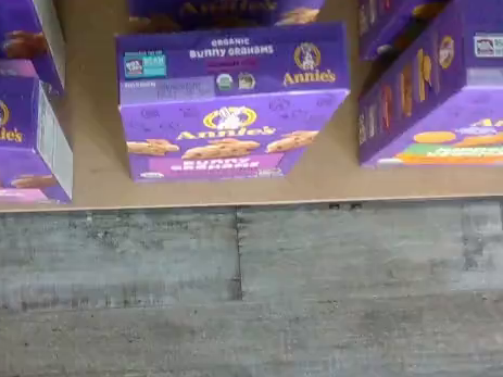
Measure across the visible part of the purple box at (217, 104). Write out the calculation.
Actual size ≈ 13.6 cm
Endpoints: (121, 110), (344, 97)
Size in pixels = √((344 - 121)² + (110 - 97)²) = 223 px
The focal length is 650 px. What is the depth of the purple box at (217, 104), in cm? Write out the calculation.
Distance = focal length · actual size / size in pixels = 650 · 13.6 / 223 = 39.6 cm
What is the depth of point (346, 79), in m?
0.393
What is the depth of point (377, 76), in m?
0.594
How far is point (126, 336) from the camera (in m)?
0.641
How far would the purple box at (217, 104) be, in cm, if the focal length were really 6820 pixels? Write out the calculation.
Distance = focal length · actual size / size in pixels = 6820 · 13.6 / 223 = 415.9 cm
